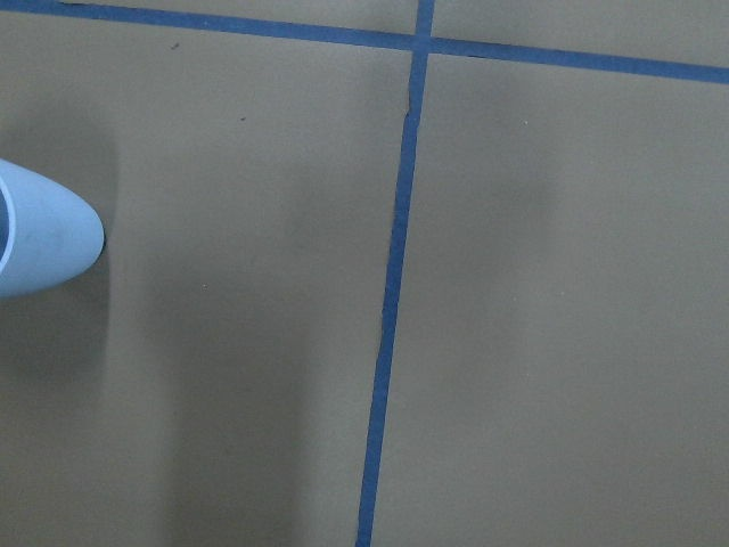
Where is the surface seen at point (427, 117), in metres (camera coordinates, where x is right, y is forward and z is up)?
(0.040, 0.341, 0.100)

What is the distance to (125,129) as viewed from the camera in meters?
0.345

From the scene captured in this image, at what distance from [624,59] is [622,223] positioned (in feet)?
0.345

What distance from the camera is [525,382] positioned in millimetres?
343

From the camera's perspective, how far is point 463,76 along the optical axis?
340mm

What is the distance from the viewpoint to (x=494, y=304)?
342mm

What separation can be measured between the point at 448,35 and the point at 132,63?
206 millimetres

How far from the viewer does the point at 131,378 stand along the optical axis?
0.348 metres

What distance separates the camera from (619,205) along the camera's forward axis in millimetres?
339

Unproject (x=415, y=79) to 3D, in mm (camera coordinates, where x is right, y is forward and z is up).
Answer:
(32, 340, 124)

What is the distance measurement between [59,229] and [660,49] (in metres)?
0.376

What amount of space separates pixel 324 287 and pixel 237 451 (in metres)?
0.123

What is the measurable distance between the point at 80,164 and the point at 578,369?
13.85 inches

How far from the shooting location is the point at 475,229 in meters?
0.342

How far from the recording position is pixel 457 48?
34.0cm

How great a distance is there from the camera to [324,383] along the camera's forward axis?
0.346 metres

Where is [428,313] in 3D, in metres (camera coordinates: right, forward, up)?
(0.041, 0.344, -0.028)

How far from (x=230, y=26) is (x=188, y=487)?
0.303m
